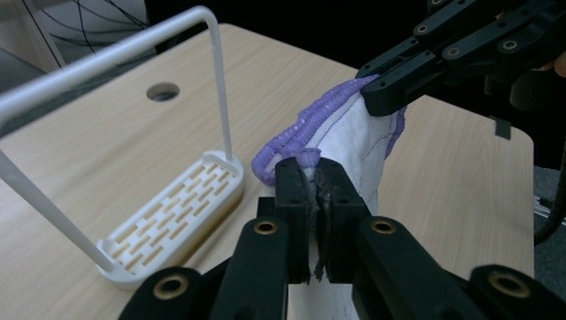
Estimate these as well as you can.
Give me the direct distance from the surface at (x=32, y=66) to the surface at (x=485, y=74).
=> The distance of the surface at (x=32, y=66) from the surface at (x=485, y=74) is about 198 centimetres.
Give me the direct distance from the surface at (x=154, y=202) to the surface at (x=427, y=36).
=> The distance of the surface at (x=154, y=202) from the surface at (x=427, y=36) is about 28 centimetres.
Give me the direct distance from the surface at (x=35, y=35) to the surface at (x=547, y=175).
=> The distance of the surface at (x=35, y=35) from the surface at (x=547, y=175) is about 228 centimetres.
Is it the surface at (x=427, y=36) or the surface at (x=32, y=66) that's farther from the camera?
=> Comparing the surface at (x=427, y=36) with the surface at (x=32, y=66), the object at greater depth is the surface at (x=32, y=66).
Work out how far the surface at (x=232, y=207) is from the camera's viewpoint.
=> Judging by eye, the surface at (x=232, y=207) is 32 centimetres from the camera.
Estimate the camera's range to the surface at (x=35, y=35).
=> The distance from the camera to the surface at (x=35, y=35) comes out to 126 centimetres.
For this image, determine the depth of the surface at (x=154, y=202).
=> The range from the camera to the surface at (x=154, y=202) is 30 centimetres.
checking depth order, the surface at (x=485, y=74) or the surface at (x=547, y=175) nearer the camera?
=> Between the surface at (x=485, y=74) and the surface at (x=547, y=175), the one closer to the camera is the surface at (x=485, y=74).
